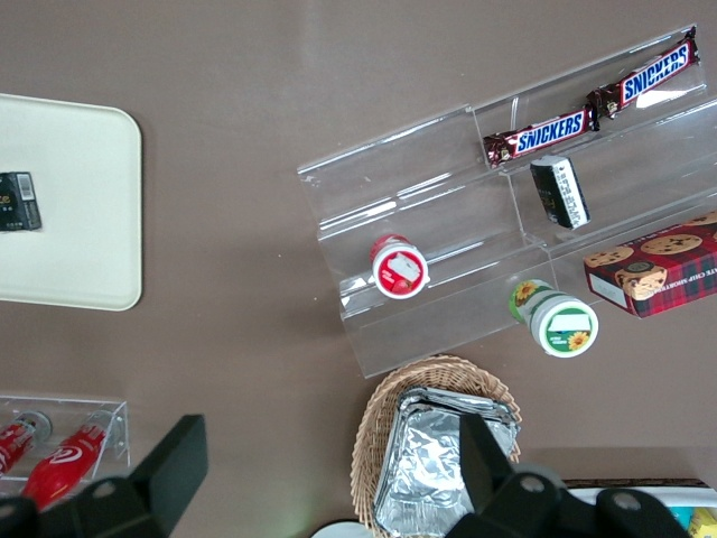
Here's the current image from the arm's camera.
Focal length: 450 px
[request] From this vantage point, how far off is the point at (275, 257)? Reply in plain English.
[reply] Somewhere near 59.0 centimetres.
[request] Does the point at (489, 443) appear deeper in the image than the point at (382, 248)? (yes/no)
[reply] No
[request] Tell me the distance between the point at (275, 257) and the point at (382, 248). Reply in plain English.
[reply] Roughly 20.0 centimetres.
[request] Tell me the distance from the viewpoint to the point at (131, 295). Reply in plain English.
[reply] The camera is 59.5 centimetres from the point at (131, 295).
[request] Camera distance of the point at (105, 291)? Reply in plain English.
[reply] Around 59.7 centimetres.
